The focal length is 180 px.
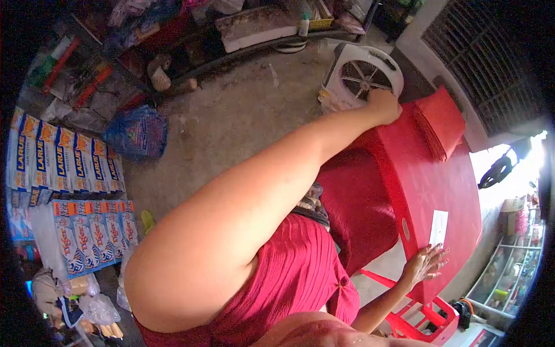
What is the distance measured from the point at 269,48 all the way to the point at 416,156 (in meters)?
1.002

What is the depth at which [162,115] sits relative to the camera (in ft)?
2.797

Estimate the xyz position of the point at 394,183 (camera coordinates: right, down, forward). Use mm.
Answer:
(295, 12, 390)

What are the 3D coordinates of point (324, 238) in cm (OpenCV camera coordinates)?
(5.7, 7.6, 21.4)

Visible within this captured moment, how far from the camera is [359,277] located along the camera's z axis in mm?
859

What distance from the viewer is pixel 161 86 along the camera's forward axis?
0.777 meters

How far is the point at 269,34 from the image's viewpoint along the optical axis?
2.643ft

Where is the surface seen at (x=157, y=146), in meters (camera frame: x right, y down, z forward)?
(-0.689, -0.181, 0.819)

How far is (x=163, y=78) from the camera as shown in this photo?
761 mm

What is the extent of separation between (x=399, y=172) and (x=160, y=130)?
111.5 cm

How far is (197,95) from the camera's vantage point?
0.930 metres

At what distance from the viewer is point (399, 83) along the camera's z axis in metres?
0.513

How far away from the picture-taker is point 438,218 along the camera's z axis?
13.73 inches

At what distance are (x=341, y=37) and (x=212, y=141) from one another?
105.0 centimetres

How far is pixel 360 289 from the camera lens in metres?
0.885
